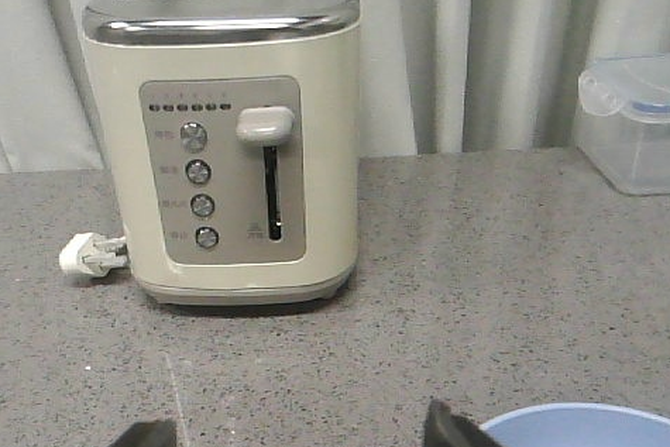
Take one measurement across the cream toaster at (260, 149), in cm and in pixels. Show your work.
Real size ≈ 13.9 cm
Endpoints: (106, 149), (356, 149)
Size in the image = 356 − 106 = 250 px
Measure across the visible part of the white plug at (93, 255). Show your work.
Real size ≈ 3.0 cm
Endpoints: (93, 233), (93, 277)
Size in the image = 277 − 233 = 44 px
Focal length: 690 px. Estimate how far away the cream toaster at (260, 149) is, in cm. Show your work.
Distance from the camera = focal length × real size ÷ size in the image = 690 × 13.9 ÷ 250 = 38.4 cm
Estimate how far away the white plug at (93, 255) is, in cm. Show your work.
Distance from the camera = focal length × real size ÷ size in the image = 690 × 3.0 ÷ 44 = 47.0 cm
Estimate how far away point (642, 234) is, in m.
0.51
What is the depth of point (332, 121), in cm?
36.9
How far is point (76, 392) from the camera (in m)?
0.39
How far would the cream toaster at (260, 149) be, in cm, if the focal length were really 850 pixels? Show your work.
Distance from the camera = focal length × real size ÷ size in the image = 850 × 13.9 ÷ 250 = 47.3 cm
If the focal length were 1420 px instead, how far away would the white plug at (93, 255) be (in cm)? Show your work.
Distance from the camera = focal length × real size ÷ size in the image = 1420 × 3.0 ÷ 44 = 96.8 cm
